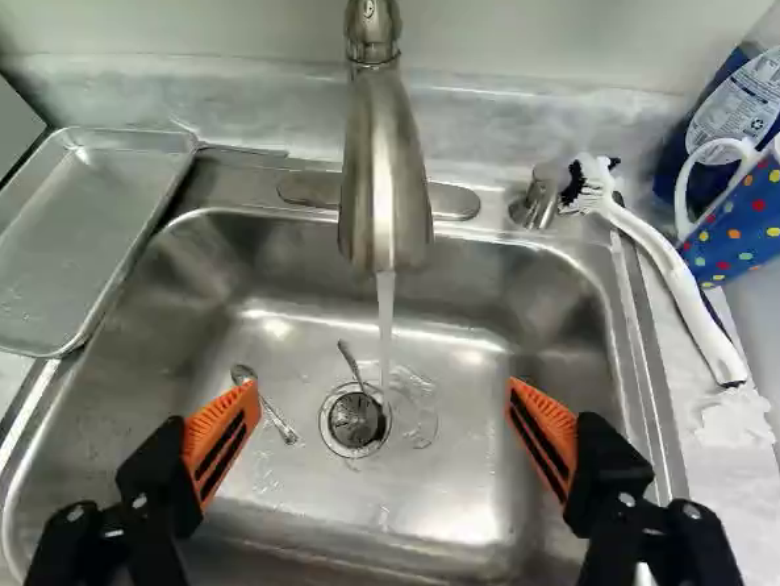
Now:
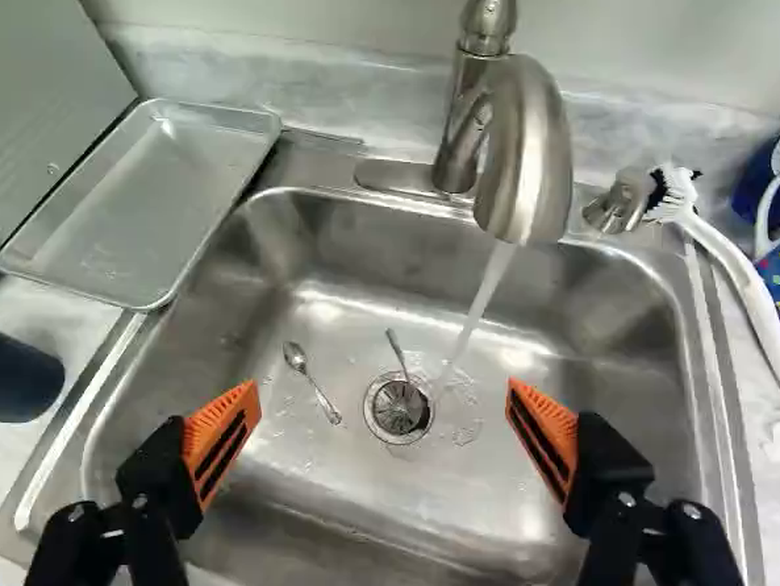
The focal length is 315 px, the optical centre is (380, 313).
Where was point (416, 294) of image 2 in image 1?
[363, 302]
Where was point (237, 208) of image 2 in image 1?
[155, 235]
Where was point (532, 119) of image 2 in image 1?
[380, 141]
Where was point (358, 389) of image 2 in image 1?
[313, 405]
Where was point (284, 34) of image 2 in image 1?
[188, 51]
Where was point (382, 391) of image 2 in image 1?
[337, 405]
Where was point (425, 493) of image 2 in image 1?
[385, 504]
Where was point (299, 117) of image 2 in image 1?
[218, 133]
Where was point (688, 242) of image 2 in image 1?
[613, 231]
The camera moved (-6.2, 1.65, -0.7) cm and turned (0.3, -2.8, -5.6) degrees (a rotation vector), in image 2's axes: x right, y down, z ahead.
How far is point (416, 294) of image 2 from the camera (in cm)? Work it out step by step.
Match in image 1: (363, 302)
Lens distortion: small
Corrected for the turn = (363, 302) rotated by (-0.3, 2.8, 5.6) degrees = (379, 303)
Parallax in x = 379 - 416 = -37 px
Pixels from centre = 379 - 380 = -1 px
Depth = (focal length * move right - pixels from centre * move ahead) / parallax = (315 * (-6.2) - (-1) * (-0.7)) / (-37) = (-1953 - 0.7) / (-37) = -1953.7 / (-37) = 52.8 cm
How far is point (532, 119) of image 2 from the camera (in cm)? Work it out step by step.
Match in image 1: (380, 141)
Lens distortion: small
Corrected for the turn = (380, 141) rotated by (-0.3, 2.8, 5.6) degrees = (412, 144)
Parallax in x = 412 - 532 = -120 px
Pixels from centre = 412 - 380 = 32 px
Depth = (focal length * move right - pixels from centre * move ahead) / parallax = (315 * (-6.2) - 32 * (-0.7)) / (-120) = (-1953 - (-22.4)) / (-120) = -1930.6 / (-120) = 16.1 cm
